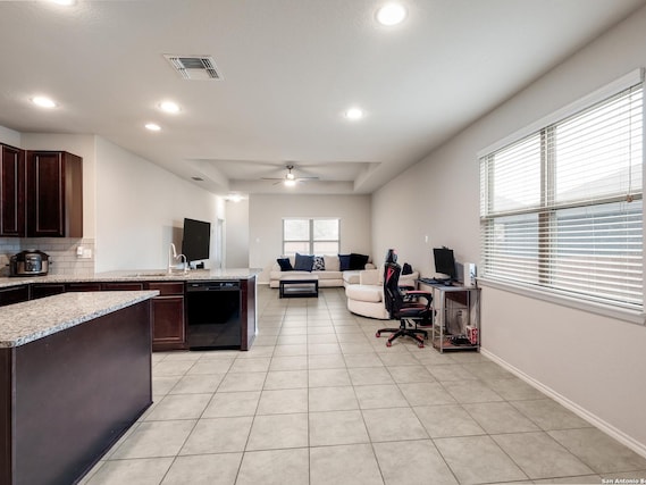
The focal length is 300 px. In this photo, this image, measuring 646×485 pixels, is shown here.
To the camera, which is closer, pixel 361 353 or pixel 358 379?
pixel 358 379

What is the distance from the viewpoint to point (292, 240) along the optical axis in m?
9.29

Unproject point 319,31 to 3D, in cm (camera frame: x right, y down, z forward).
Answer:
(-2, -140, 202)

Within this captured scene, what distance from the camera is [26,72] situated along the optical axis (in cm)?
261

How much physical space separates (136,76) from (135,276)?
7.17ft

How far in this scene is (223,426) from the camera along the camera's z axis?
223 centimetres

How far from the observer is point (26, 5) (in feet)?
6.14

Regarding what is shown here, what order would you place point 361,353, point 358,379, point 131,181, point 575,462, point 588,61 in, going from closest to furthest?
point 575,462 → point 588,61 → point 358,379 → point 361,353 → point 131,181

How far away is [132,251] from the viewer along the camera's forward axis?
188 inches

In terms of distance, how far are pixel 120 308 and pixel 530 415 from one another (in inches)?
121

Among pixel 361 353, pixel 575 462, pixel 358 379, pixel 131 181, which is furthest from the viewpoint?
pixel 131 181

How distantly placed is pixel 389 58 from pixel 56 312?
277cm

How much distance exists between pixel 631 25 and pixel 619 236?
132cm

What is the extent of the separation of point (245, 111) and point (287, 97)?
61 centimetres

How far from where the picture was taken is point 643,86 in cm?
177

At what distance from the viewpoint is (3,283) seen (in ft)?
10.5

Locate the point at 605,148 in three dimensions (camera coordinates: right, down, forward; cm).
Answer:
(196, -65, 202)

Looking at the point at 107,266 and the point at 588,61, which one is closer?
the point at 588,61

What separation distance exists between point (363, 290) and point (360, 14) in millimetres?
4160

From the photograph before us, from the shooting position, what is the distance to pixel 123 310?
7.25 ft

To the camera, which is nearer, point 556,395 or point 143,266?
point 556,395

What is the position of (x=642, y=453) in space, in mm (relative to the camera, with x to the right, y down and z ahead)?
(1945, 1286, 1768)

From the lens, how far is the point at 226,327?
3.72 m
